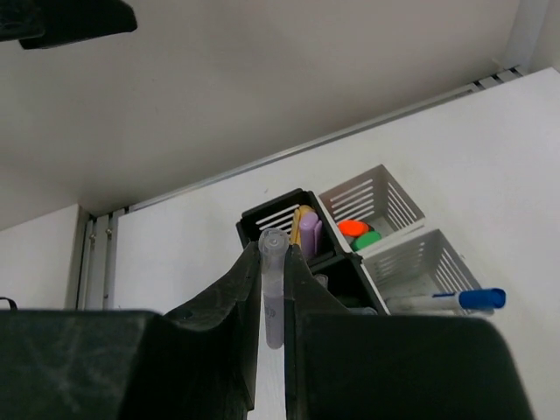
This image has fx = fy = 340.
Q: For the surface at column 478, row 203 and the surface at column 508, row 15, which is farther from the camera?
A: The surface at column 508, row 15
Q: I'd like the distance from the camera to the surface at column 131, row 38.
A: Roughly 0.393 metres
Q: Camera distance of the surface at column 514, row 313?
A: Roughly 0.342 metres
